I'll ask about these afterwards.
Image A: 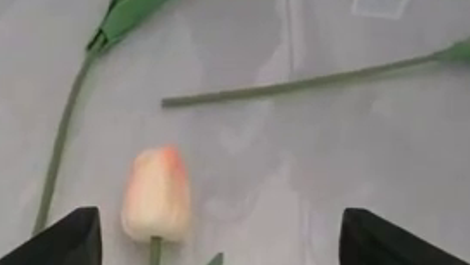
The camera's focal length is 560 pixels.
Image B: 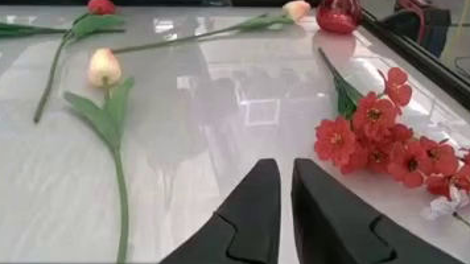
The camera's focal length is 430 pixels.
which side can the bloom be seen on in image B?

Right.

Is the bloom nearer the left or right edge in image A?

Left.

